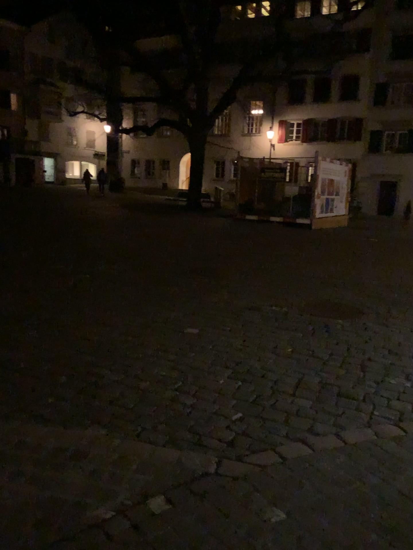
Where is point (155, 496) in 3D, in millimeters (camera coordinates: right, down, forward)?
(-234, 1048, 2102)

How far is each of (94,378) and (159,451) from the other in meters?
1.02

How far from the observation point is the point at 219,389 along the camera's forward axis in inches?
129

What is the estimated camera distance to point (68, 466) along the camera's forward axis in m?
2.29

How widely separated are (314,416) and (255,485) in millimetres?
831

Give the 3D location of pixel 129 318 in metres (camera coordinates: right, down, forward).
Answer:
(-0.79, 0.51, 4.70)

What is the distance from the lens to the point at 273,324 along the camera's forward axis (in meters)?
4.71

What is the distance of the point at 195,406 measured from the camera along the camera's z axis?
3.01m

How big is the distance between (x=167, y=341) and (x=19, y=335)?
1.32m

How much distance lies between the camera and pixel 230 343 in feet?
13.6

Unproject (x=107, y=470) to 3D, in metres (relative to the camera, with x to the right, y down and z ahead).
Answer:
(-0.49, 1.00, 2.27)

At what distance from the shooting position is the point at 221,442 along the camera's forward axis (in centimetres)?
259

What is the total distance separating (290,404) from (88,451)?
1355 mm

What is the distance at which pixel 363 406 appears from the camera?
3.03 metres

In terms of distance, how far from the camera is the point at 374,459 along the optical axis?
2.42m

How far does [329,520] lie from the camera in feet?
6.44

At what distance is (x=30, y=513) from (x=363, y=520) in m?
1.43
